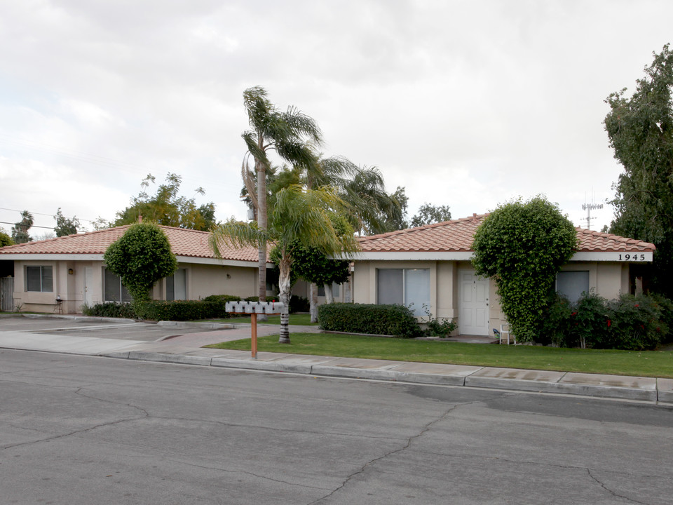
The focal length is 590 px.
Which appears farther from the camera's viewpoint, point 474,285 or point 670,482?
point 474,285

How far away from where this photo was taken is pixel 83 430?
22.8 ft

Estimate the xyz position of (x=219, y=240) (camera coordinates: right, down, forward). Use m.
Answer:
(-3.29, -0.35, 16.60)

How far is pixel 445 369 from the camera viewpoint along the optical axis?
11.6 m

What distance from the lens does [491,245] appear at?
16.5 m

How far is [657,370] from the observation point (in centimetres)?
1132

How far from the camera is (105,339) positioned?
16874 mm

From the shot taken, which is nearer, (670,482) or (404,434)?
(670,482)

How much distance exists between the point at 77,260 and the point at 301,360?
17114 mm

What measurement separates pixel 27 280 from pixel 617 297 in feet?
82.7

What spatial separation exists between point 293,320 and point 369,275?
23.4 ft

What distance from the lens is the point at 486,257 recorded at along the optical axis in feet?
55.2

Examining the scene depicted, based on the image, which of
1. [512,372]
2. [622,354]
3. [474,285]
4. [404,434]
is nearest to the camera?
[404,434]

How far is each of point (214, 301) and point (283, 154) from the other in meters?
7.65

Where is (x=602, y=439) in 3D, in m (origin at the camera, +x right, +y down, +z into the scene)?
(3.09, 2.17, 6.96)

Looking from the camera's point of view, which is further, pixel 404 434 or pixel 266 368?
pixel 266 368

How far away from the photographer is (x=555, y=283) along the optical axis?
57.7ft

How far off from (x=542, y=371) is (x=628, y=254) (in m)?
6.47

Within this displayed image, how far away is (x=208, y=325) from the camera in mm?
22694

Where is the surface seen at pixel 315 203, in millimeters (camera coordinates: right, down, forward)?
(-559, -1314, 15945)

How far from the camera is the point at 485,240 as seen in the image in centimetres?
1671

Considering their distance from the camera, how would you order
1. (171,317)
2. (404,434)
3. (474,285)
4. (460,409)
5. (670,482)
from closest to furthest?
1. (670,482)
2. (404,434)
3. (460,409)
4. (474,285)
5. (171,317)

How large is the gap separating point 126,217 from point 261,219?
29.3 m
